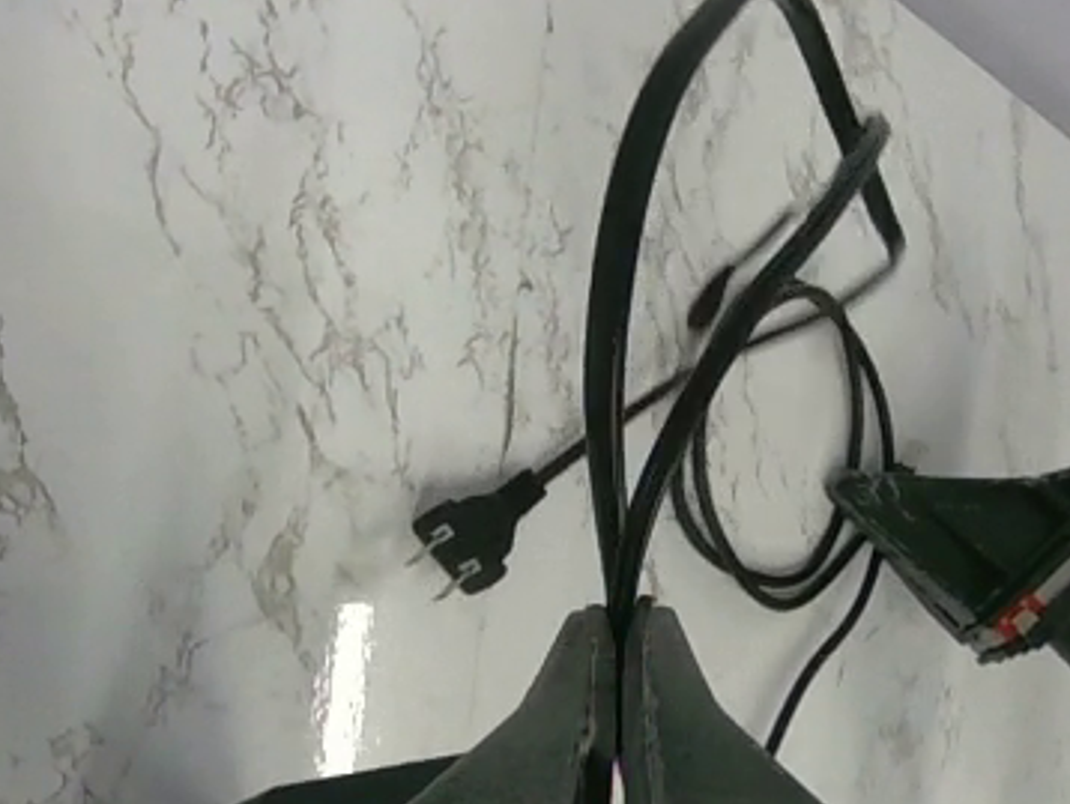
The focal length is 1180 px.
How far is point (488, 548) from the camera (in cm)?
35.4
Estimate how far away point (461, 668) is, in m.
0.357
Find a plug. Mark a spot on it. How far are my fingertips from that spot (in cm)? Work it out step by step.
Where the fingertips would meet: at (619, 639), depth ≈ 14.9 cm
Plug: at (467, 533), depth ≈ 34.9 cm
Ahead = object depth - fingertip depth = 34.9 - 14.9 = 20.0 cm
Right of the fingertips ≈ -4.7 cm
Down from the fingertips ≈ -0.6 cm
Straight-line distance = sqrt(ahead^2 + right^2 + down^2) = sqrt(20.0^2 + (-4.7)^2 + (-0.6)^2) = 20.6 cm
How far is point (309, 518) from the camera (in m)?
0.317
